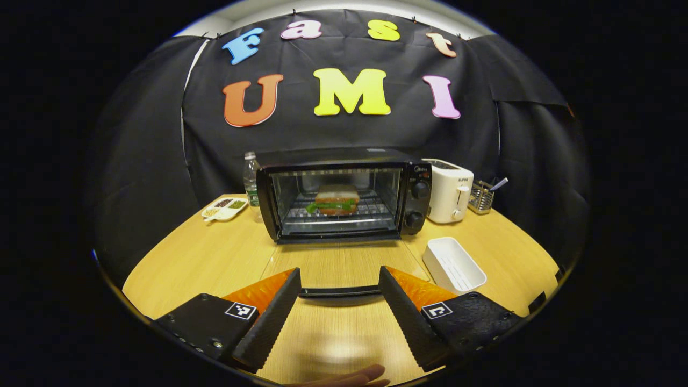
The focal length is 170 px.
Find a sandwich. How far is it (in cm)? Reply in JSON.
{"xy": [336, 199], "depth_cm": 37.7}
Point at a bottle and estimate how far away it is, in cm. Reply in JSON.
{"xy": [250, 180], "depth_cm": 41.0}
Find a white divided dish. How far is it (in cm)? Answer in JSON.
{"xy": [224, 208], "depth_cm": 47.8}
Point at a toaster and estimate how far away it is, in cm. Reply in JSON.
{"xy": [449, 189], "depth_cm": 35.2}
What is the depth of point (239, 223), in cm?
43.6
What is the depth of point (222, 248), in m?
0.32
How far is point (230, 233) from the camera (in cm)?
38.5
